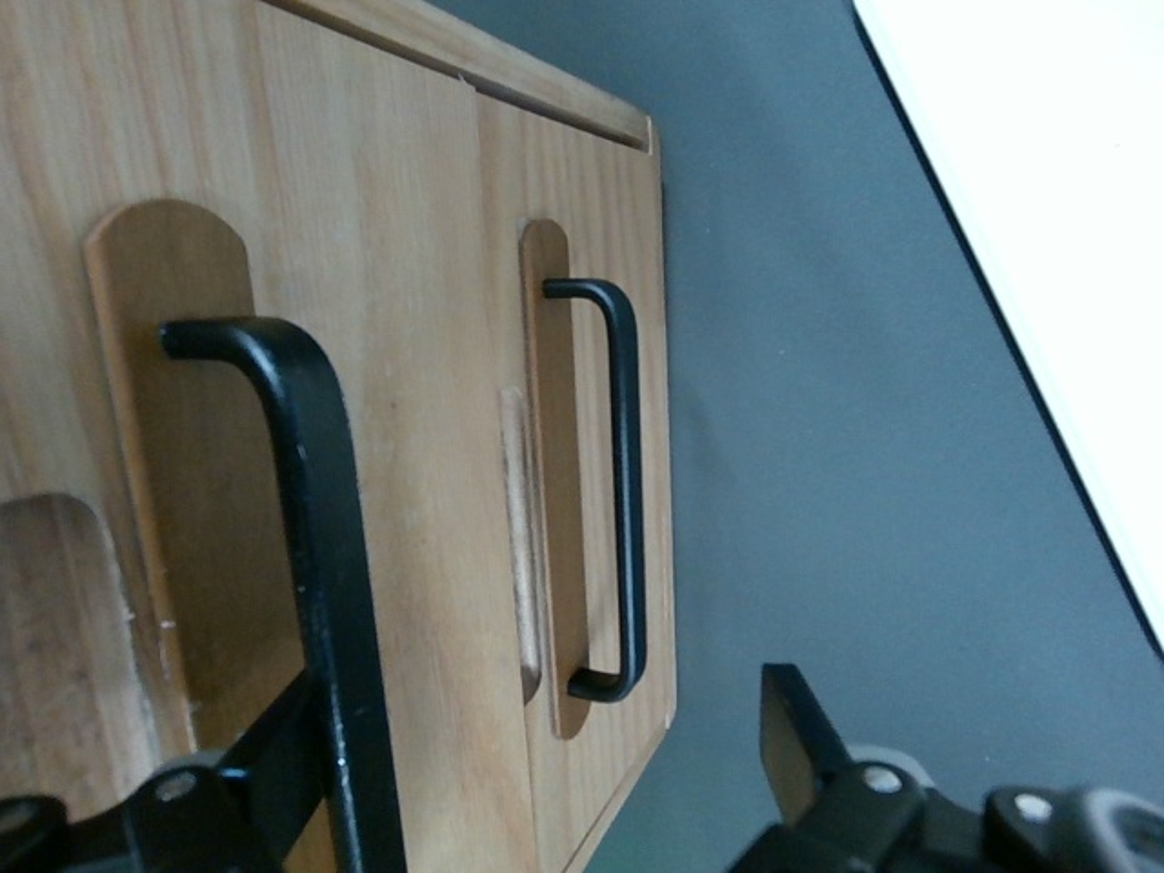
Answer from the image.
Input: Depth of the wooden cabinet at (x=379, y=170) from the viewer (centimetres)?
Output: Approx. 18.4 cm.
